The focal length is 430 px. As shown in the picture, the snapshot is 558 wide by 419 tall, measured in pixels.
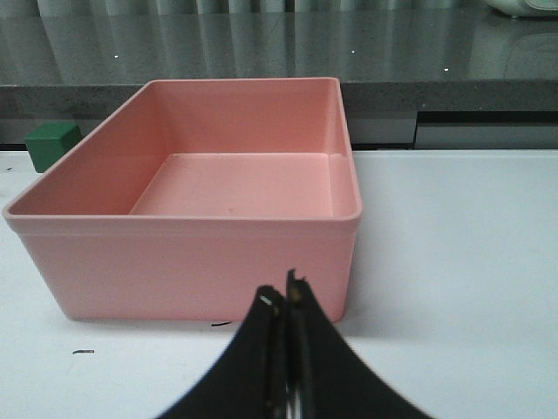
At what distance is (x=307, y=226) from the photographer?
0.883ft

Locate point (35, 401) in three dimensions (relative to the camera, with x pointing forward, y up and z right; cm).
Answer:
(28.1, -13.1, -15.6)

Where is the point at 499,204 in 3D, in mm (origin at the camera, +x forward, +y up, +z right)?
(461, -6, 237)

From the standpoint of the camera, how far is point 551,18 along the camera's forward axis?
87.3 cm

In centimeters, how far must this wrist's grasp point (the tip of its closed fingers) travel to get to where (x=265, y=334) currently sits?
3.1

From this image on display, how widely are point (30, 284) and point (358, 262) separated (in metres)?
0.290

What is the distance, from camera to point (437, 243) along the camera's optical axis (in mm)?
408

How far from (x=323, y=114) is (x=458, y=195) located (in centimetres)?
19.1

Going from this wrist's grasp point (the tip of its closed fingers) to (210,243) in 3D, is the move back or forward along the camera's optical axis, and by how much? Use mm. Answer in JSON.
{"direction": "forward", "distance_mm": 167}

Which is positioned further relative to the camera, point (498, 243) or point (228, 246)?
point (498, 243)

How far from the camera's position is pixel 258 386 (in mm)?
69

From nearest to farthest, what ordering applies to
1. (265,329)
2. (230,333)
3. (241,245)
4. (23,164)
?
(265,329), (241,245), (230,333), (23,164)

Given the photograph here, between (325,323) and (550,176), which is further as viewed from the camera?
(550,176)

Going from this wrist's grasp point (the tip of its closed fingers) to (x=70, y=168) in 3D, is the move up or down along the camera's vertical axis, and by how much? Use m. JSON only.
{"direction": "up", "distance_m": 0.057}

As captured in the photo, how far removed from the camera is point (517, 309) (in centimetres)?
33.3

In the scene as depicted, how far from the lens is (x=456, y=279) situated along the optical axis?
364 millimetres

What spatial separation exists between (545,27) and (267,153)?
62.9 cm

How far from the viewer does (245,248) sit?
28.4 centimetres

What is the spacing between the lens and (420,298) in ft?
1.135

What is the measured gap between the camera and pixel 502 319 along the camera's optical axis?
326mm

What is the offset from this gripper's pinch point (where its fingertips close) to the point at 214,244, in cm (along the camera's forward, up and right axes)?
(16.8, 0.2, -4.4)

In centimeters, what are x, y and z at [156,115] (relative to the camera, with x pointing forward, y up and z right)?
(55.5, 10.8, -15.4)

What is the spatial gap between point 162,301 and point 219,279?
5.2 cm

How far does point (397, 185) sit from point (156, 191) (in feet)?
0.927

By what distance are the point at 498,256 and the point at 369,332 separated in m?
0.156

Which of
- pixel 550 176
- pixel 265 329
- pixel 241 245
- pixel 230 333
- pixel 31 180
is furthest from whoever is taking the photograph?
pixel 31 180
